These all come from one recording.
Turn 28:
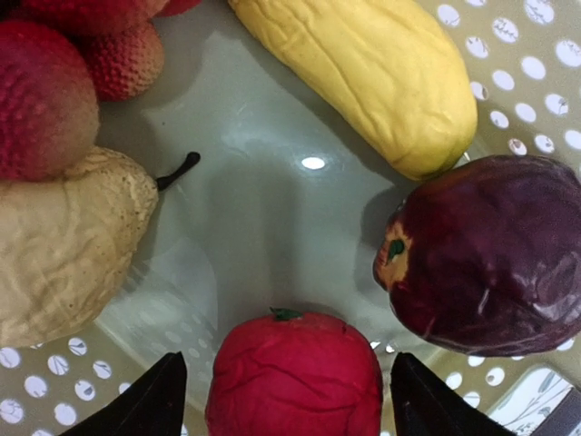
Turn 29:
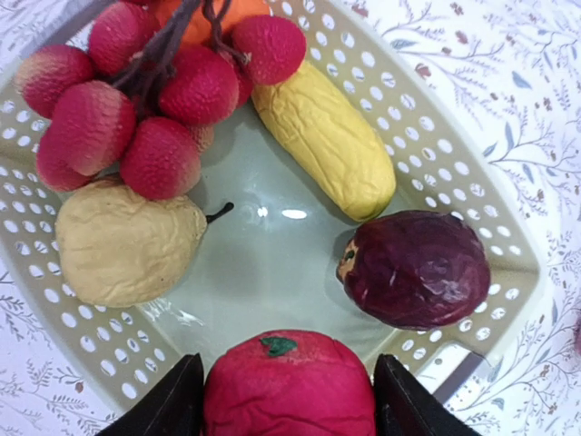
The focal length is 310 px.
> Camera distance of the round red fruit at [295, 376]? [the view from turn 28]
It's about 75mm away.
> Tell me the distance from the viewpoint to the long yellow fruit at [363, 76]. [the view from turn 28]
Roughly 84mm from the viewpoint.
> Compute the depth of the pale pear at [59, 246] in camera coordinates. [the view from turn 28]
That's 65mm.
